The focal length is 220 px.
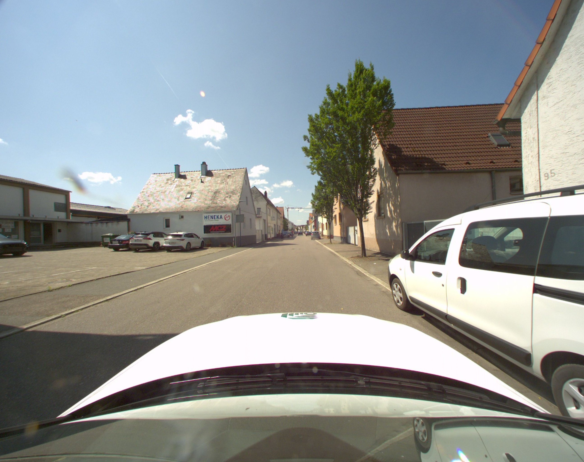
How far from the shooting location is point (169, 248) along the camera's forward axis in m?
17.6

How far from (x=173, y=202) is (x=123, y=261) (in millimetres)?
13154

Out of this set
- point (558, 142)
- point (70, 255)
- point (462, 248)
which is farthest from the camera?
point (70, 255)

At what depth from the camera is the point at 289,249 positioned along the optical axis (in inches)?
726

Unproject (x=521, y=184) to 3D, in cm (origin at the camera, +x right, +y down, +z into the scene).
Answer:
(500, -99, 485)

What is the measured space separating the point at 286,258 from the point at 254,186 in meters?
31.1

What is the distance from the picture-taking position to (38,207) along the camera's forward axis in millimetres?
21555

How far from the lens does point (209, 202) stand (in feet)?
78.7

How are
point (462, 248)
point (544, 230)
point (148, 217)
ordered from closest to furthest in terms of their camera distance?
point (544, 230) → point (462, 248) → point (148, 217)

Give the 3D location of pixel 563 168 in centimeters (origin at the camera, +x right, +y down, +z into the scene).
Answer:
(502, -113, 410)

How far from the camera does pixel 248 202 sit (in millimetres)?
27592

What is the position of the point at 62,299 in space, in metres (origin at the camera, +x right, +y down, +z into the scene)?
(-5.75, 1.69, 5.37)

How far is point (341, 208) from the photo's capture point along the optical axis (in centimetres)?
2466

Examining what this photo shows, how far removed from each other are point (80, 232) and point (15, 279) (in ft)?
69.9

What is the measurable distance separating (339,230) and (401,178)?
1626cm

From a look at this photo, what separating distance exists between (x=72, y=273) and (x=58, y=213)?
22025 millimetres

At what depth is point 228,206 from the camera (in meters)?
23.3

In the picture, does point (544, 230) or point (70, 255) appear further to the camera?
point (70, 255)

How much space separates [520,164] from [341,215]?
21936mm

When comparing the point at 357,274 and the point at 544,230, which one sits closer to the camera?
the point at 544,230

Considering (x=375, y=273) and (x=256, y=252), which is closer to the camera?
(x=375, y=273)

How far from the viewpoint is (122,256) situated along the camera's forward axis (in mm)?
14656

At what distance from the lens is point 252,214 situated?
2973 cm
